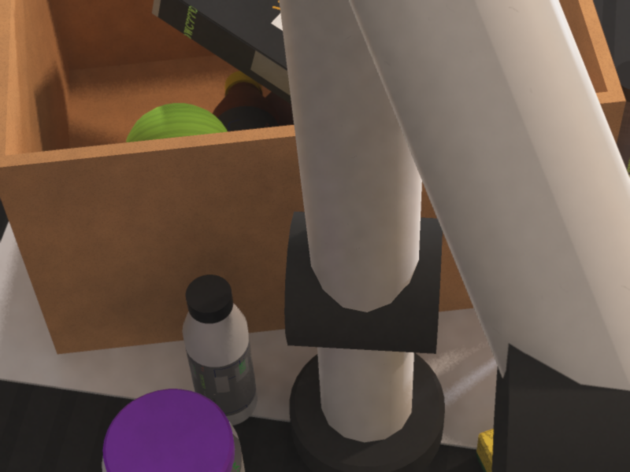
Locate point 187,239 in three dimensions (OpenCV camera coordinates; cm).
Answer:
(-8.6, 0.2, 91.6)

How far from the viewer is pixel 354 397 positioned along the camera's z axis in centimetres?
87.5

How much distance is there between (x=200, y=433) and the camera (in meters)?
0.841

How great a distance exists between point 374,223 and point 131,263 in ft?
0.955

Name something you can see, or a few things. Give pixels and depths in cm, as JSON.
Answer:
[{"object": "bottle", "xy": [219, 348], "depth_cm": 89.0}]

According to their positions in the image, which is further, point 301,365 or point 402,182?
point 301,365

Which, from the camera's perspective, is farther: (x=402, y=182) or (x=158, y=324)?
(x=158, y=324)

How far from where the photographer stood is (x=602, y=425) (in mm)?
419

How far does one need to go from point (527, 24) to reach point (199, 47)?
30.76 inches

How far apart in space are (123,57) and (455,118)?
31.17 inches

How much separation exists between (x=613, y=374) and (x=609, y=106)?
456mm

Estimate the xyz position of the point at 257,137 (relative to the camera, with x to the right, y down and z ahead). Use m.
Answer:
(-0.036, -0.062, 0.843)

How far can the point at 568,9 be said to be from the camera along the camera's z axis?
936 millimetres

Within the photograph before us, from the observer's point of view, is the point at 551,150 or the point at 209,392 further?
the point at 209,392

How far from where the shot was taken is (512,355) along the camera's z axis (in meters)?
0.433

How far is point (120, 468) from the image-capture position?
829 mm

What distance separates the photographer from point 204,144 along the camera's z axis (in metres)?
0.841

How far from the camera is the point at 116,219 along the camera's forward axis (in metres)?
0.890
